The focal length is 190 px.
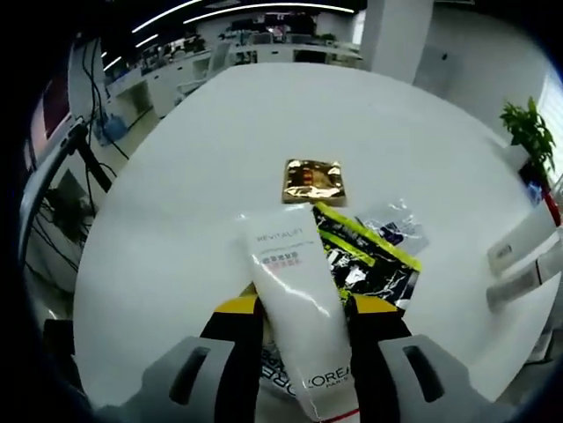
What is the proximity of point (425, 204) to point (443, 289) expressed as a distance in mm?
104

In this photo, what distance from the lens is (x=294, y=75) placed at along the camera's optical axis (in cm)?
47.6

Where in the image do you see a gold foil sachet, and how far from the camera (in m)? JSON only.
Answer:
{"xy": [313, 180], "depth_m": 0.198}

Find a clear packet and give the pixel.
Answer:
(395,224)

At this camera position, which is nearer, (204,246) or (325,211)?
(204,246)

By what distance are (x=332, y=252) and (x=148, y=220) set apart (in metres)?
0.198

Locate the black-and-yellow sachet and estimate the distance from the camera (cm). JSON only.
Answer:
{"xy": [369, 264], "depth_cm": 14.4}

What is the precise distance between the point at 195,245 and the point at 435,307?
0.228 m

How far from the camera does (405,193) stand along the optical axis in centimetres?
19.8

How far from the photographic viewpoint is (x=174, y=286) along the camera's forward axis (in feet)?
0.407

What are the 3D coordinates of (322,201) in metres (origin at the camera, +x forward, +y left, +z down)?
(0.182, -0.022, -0.016)

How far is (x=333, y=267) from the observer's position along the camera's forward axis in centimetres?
14.2

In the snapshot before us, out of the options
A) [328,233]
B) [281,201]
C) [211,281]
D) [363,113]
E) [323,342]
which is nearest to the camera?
[323,342]

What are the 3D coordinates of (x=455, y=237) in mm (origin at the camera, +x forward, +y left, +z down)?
(167, -188, 24)

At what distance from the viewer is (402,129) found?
0.302m

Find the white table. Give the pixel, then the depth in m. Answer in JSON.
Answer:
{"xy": [176, 220], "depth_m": 0.160}

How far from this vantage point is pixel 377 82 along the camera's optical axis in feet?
1.791

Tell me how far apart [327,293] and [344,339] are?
3.4 centimetres

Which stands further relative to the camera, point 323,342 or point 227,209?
point 227,209

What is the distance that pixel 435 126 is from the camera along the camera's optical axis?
359 mm

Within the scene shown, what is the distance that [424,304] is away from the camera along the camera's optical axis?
0.126 m
